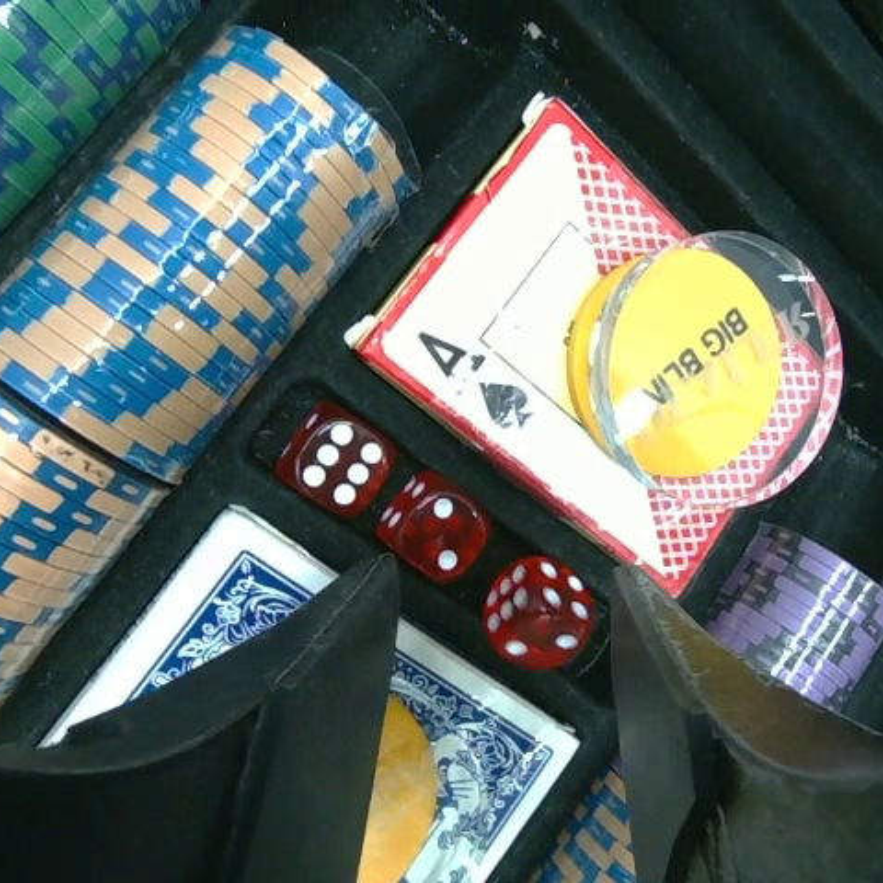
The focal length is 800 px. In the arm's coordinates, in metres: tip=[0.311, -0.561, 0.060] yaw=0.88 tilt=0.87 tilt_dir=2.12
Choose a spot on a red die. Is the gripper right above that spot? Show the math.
Red die: at (539, 607)
Going straight down, the gripper lands at: (475, 560)
Offset right in the image ≈ 0.011 m
Offset up in the image ≈ -0.009 m
Image right, in the arm's axes = (cos(yaw), sin(yaw)) = (cos(0.88), sin(0.88)) = (0.637, 0.771)
Image up, in the arm's axes = (-sin(yaw), cos(yaw)) = (-0.771, 0.637)
Move = offset right · image right + offset up · image up = 0.011 · (0.637, 0.771) + (-0.009) · (-0.771, 0.637) = (0.014, 0.003) m
Target = tip + move = (0.311, -0.561) + (0.014, 0.003) = (0.325, -0.558) m
Distance to move = √(0.014² + 0.003²) = 0.014 m
Lined up (within 0.02 m)? 0.014 < 0.02, so yes
